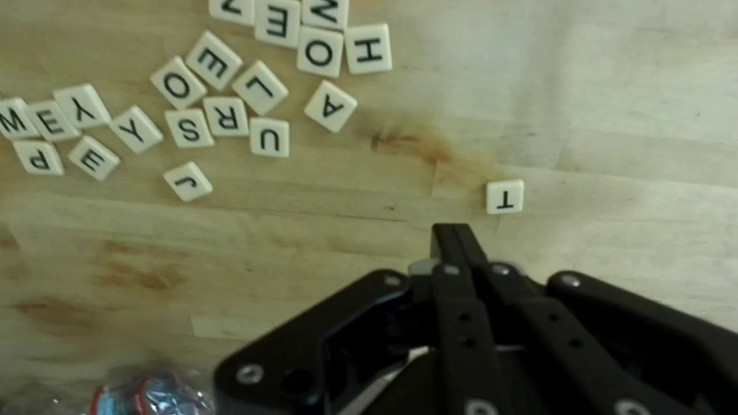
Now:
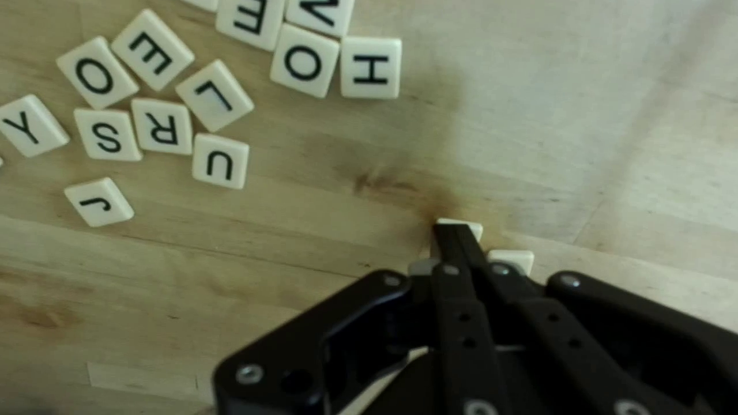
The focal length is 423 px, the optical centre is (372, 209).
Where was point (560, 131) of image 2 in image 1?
[523, 76]
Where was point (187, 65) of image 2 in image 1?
[238, 68]
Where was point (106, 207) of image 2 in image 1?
[193, 184]
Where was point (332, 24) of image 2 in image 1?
[335, 21]
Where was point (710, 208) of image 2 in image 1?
[666, 122]
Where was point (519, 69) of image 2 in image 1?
[481, 32]
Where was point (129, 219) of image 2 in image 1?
[210, 192]
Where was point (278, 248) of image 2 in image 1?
[320, 202]
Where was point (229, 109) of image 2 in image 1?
[271, 96]
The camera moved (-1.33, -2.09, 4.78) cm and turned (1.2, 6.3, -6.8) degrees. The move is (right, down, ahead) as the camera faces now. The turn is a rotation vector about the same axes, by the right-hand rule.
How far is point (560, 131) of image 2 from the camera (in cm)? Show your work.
Match in image 1: (523, 76)
Lens distortion: small
With the camera's turn undone = (523, 76) rotated by (-1.2, -6.3, 6.8) degrees = (485, 105)
Shift in x = 485 − 560 = -75 px
Pixels from centre = 485 − 372 = 113 px
Depth = (focal length × move right − pixels from centre × move ahead) / shift = (423 × (-1.33) − 113 × 4.78) / (-75) = (-562.59 − 540.14) / (-75) = -1102.73 / (-75) = 14.7 cm
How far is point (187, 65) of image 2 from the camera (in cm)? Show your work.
Match in image 1: (238, 68)
Lens distortion: small
With the camera's turn undone = (238, 68) rotated by (-1.2, -6.3, 6.8) degrees = (204, 54)
Shift in x = 204 − 187 = 17 px
Pixels from centre = 204 − 372 = -168 px
Depth = (focal length × move right − pixels from centre × move ahead) / shift = (423 × (-1.33) − (-168) × 4.78) / 17 = (-562.59 − (-803.04)) / 17 = 240.45 / 17 = 14.1 cm
